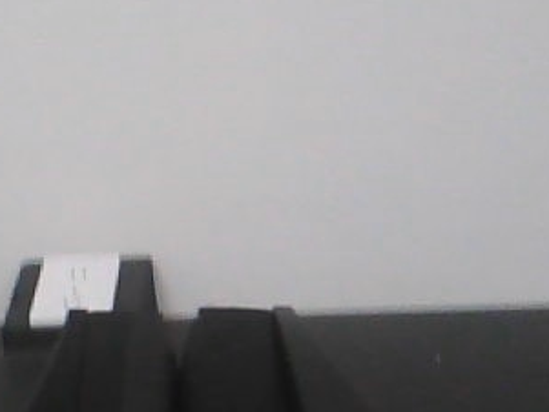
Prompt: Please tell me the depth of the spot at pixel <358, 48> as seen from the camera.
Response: 35.9in

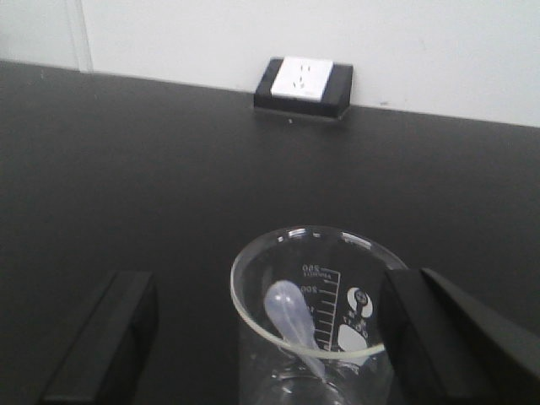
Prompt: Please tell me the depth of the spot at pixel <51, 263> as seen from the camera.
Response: 13.1in

